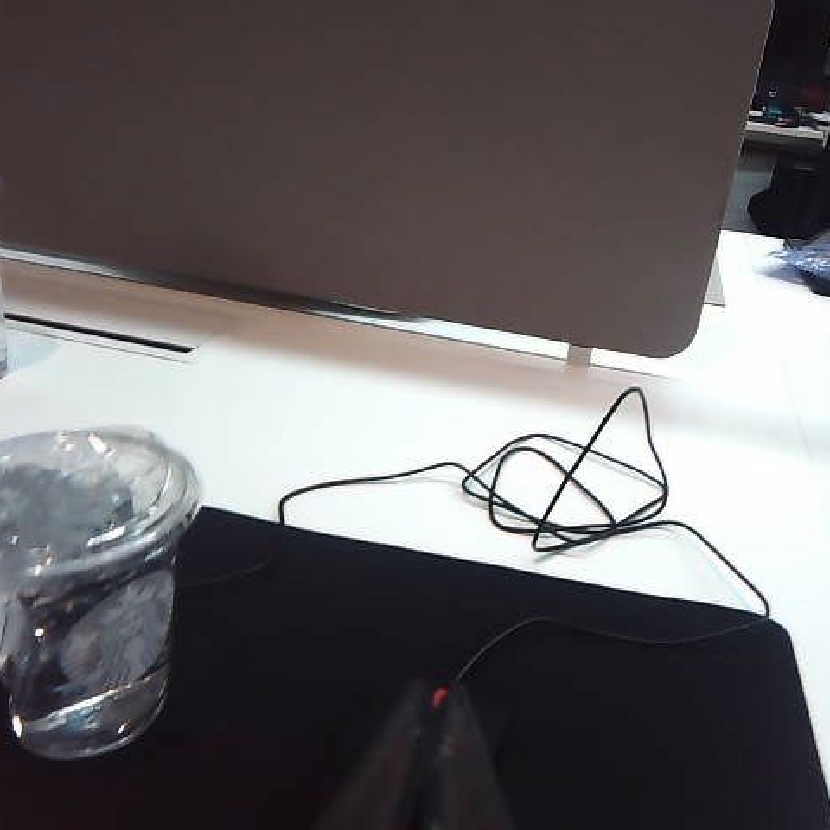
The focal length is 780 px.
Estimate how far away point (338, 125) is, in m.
0.693
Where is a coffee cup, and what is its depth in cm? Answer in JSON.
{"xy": [71, 588], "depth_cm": 26.2}
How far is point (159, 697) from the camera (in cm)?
33.1
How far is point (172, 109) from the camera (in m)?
0.715
